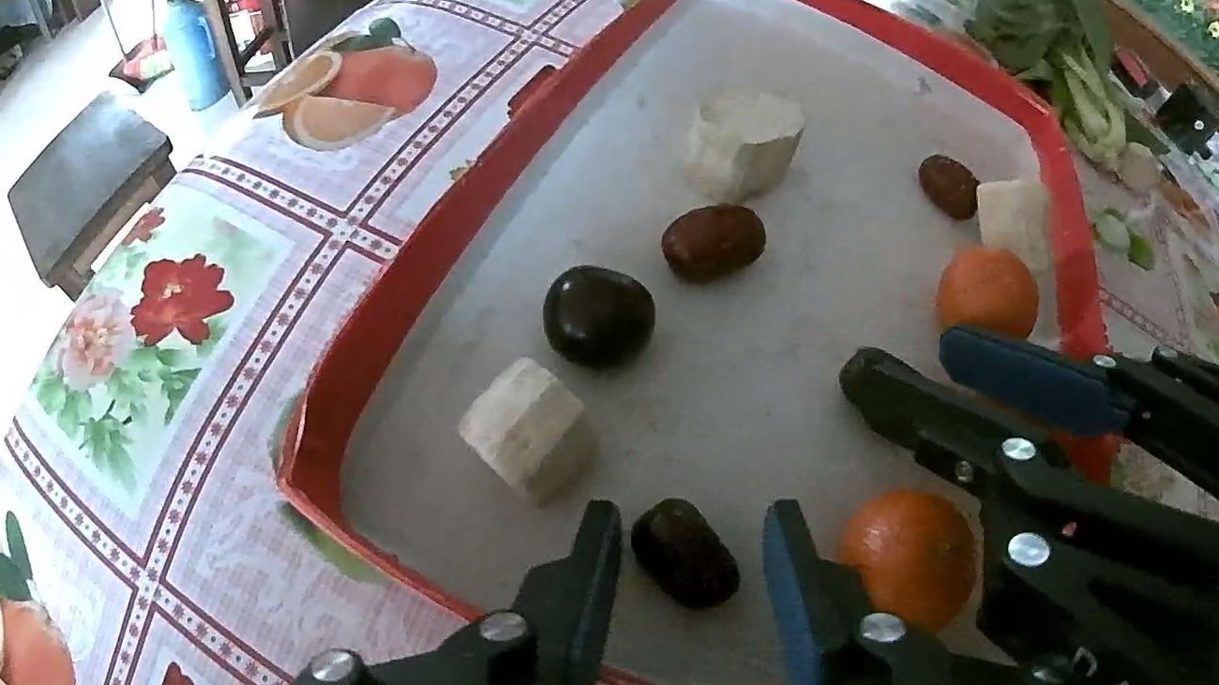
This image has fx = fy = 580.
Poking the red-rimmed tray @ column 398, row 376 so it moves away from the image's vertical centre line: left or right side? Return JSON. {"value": "right"}
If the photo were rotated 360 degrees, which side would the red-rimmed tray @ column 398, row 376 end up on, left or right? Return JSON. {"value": "left"}
